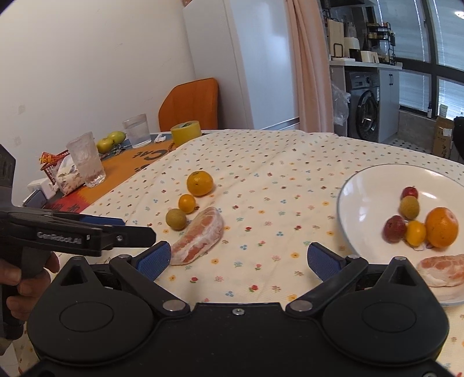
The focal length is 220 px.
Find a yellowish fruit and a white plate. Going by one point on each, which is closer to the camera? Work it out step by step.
Yellowish fruit: at (200, 184), depth: about 30.8 cm
White plate: at (368, 200), depth: about 21.9 cm
Compare the depths: 21.9 < 30.8
Answer: white plate
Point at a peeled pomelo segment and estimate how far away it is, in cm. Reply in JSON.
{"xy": [203, 232], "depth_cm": 22.4}
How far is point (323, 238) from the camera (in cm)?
21.0
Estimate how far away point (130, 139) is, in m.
0.65
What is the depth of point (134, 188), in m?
0.38
